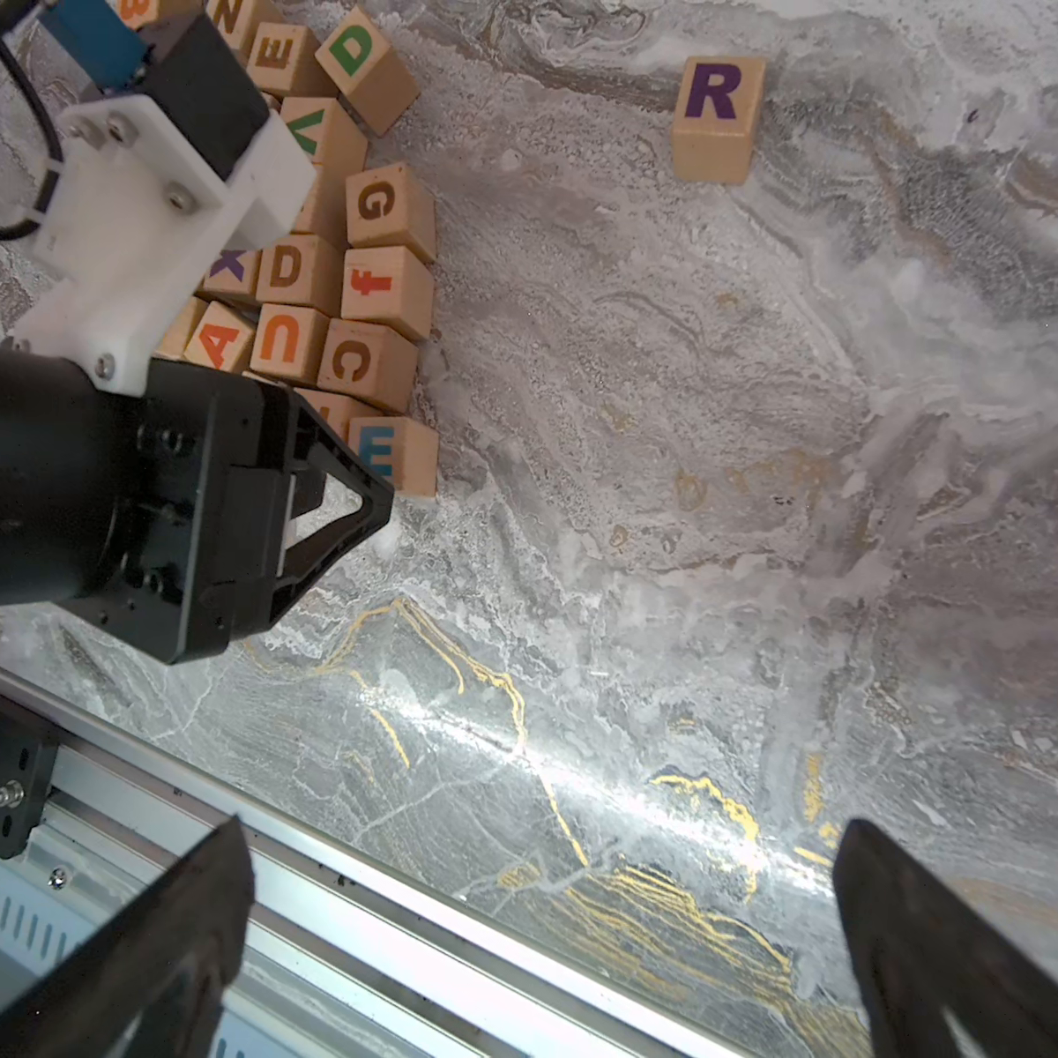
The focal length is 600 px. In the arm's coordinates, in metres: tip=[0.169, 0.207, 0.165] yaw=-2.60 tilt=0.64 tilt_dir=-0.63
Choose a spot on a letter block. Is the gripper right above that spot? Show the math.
Letter block: at (718, 104)
Spot straight below the gripper: (642, 699)
Error right in the picture: about 0.035 m
Error up in the picture: about 0.210 m
Picture right, in the arm's axes = (cos(yaw), sin(yaw)) = (cos(-2.60), sin(-2.60)) = (-0.857, -0.516)
Picture up, in the arm's axes = (-sin(yaw), cos(yaw)) = (0.516, -0.857)
Move = error right * picture right + error up * picture up = 0.035 * (-0.857, -0.516) + 0.210 * (0.516, -0.857) = (0.078, -0.198) m
Target = tip + move = (0.169, 0.207) + (0.078, -0.198) = (0.247, 0.009) m
Distance to move = sqrt(0.078^2 + (-0.198)^2) = 0.213 m
Lined up (within 0.02 m)? 0.213 >= 0.02, so no
